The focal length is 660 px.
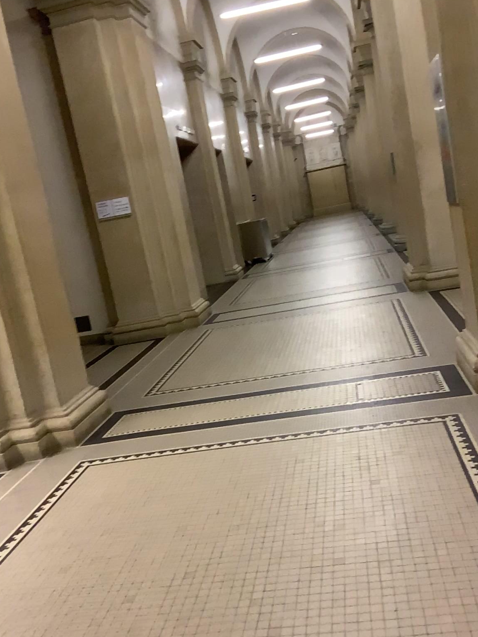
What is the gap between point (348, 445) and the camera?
375 cm

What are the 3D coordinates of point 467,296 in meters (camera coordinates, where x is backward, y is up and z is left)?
(-4.26, 0.14, -1.47)

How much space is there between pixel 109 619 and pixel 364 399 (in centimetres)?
244

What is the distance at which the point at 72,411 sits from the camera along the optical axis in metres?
4.75

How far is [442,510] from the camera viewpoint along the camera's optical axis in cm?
282

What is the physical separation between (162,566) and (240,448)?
1291mm

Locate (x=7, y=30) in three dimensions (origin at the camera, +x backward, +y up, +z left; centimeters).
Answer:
(-462, 204, 164)

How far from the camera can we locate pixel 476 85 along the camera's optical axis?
3.79 meters

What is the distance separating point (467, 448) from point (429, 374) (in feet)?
4.16

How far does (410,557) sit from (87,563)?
140cm

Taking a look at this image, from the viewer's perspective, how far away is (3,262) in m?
4.55

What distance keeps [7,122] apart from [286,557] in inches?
136

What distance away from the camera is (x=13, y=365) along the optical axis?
181 inches

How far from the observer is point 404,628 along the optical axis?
7.04ft

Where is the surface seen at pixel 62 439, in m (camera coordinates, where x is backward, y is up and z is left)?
(-4.70, -0.86, 1.25)

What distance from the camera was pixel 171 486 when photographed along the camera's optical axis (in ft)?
11.9

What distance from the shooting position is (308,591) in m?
2.43
